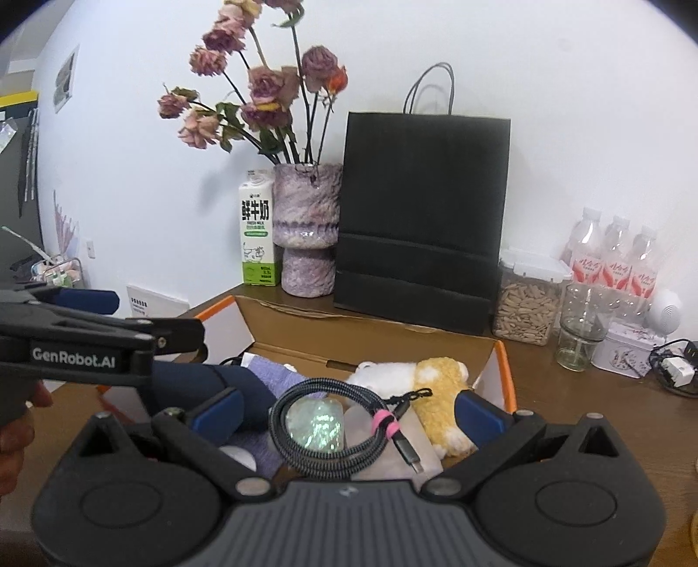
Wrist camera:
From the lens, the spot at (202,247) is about 820 millimeters away.
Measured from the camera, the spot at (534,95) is 383 millimeters away.
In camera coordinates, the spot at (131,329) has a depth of 116 millimeters.
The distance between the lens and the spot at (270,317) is 399 millimeters.
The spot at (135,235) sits 948 millimeters from the camera.
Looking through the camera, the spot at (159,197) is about 830 millimeters away.
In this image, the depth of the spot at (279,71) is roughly 355 millimeters.
